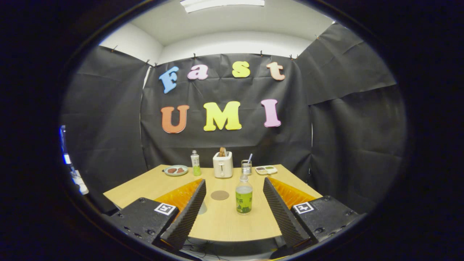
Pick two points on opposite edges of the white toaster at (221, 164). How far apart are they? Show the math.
Actual size ≈ 12.8 cm
Endpoints: (213, 165), (232, 164)
Apparent size = sqrt((232 - 213)^2 + (165 - 164)^2) = 19 px
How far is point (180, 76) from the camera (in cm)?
103.9
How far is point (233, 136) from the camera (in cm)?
102.7
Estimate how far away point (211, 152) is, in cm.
101.5
